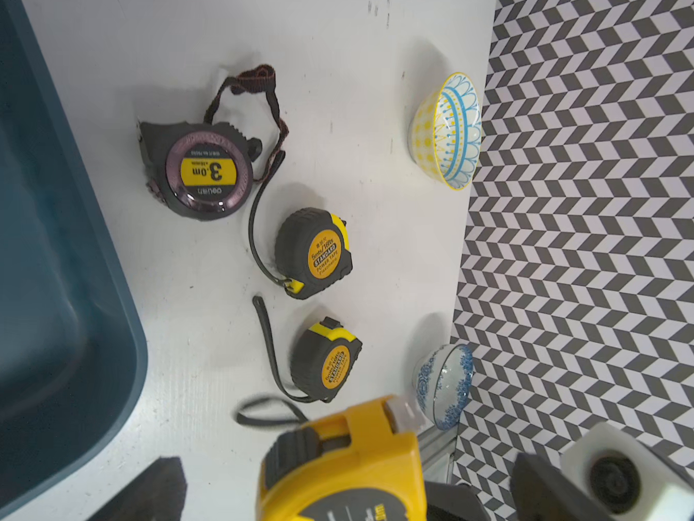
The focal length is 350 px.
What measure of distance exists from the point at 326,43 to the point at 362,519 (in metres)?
0.363

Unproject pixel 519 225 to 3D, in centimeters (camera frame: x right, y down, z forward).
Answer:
(30.1, -5.8, 64.1)

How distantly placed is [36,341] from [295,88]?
271 millimetres

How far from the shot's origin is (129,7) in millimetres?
212

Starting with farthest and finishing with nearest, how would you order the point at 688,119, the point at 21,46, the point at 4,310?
1. the point at 688,119
2. the point at 4,310
3. the point at 21,46

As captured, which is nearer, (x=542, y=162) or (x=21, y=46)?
(x=21, y=46)

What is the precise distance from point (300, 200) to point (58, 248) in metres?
0.206

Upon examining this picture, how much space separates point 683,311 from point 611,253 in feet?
0.354

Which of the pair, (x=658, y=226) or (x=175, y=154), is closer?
(x=175, y=154)

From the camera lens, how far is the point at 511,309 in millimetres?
655

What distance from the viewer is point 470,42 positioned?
1.954 feet

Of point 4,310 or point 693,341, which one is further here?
point 693,341

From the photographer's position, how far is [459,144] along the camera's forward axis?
0.503 meters

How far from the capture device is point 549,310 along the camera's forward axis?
0.617m

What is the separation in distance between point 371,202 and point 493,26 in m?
0.463

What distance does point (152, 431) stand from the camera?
0.851 ft

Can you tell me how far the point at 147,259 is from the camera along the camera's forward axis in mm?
242

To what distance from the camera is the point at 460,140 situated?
0.503 m

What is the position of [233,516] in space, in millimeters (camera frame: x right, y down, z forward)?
(-110, 231, 326)

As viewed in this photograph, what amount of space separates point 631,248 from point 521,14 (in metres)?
0.403

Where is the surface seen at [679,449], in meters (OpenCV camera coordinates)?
(0.459, 0.246, 0.518)

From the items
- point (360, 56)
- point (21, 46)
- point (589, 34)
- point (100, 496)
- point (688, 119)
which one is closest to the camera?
point (21, 46)

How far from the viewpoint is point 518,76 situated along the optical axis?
0.630 m
